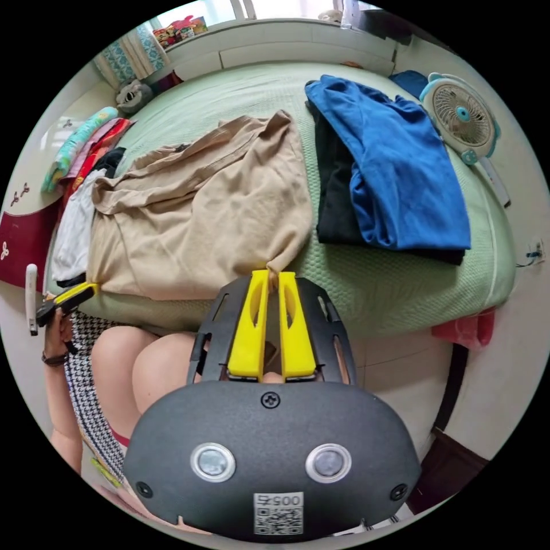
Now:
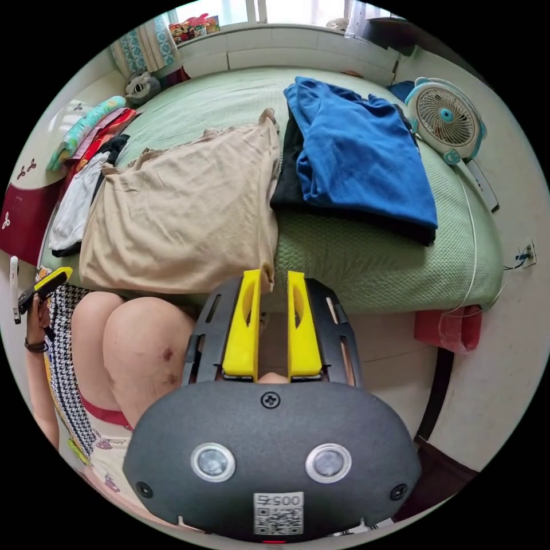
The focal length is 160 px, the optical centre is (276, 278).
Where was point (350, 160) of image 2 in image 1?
[407, 190]
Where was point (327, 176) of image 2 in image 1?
[396, 218]
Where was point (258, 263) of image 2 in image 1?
hidden
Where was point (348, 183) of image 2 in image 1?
[407, 218]
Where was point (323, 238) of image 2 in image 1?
[372, 271]
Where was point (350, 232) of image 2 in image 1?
[396, 262]
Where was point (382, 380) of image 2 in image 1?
[402, 378]
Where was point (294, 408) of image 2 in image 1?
on the gripper
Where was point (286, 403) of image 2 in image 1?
on the gripper
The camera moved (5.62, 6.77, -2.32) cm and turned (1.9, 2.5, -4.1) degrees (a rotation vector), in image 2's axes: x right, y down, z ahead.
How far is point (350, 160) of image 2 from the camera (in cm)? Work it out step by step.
Same point in image 1: (407, 190)
Lens distortion: too large to triangulate
Estimated depth ~ 16.7 cm
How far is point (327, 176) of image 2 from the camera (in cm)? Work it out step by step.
Same point in image 1: (396, 218)
Lens distortion: too large to triangulate
Estimated depth ~ 15.3 cm
